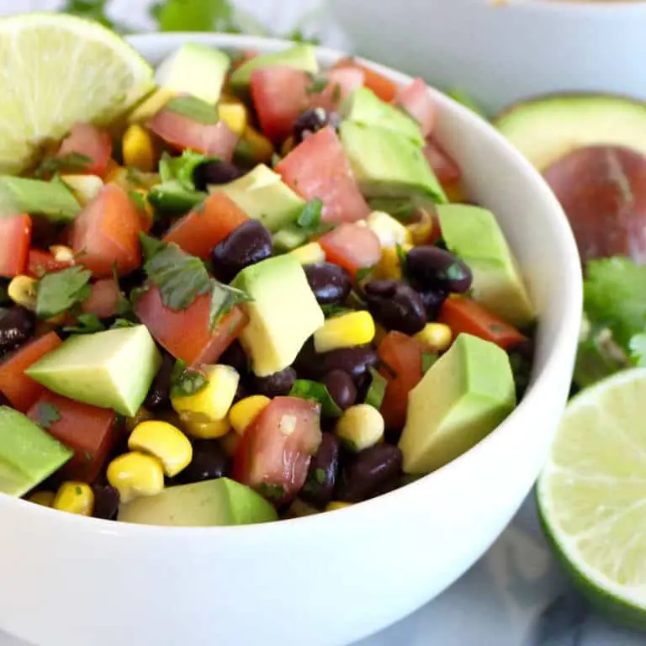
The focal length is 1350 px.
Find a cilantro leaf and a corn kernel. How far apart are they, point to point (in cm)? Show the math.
Cilantro leaf: pixel (61, 291), depth ≈ 21.4 cm
Corn kernel: pixel (209, 396), depth ≈ 20.2 cm
Gap across the image ≈ 2.9 cm
Depth gap = 21.4 − 20.2 = 1.2 cm
Straight-line distance = √(gap across the image² + depth gap²) = √(2.9² + 1.2²) = 3.1 cm
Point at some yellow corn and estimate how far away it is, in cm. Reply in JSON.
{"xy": [162, 445], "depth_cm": 20.0}
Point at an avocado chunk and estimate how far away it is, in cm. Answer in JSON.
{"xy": [200, 506], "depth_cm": 19.4}
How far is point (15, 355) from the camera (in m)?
0.208
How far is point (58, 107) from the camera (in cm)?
24.9
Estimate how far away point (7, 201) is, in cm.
22.4
